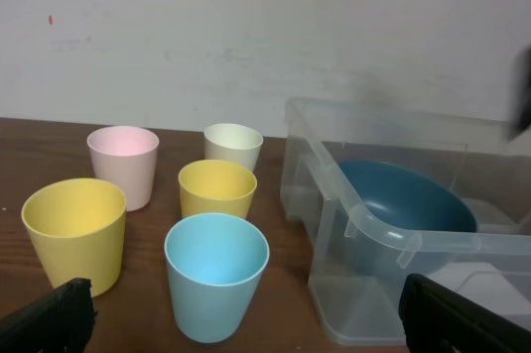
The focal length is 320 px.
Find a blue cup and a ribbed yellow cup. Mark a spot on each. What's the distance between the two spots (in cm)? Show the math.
Blue cup: pixel (216, 247), depth ~ 27.7 cm
Ribbed yellow cup: pixel (73, 212), depth ~ 29.2 cm
Gap across the image ~ 13.5 cm
Depth gap = 29.2 - 27.7 = 1.5 cm
Total distance = sqrt(gap across the image**2 + depth gap**2) = sqrt(13.5**2 + 1.5**2) = 13.6 cm
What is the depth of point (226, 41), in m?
0.531
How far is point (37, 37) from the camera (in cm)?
49.6
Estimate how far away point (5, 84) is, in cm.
52.6
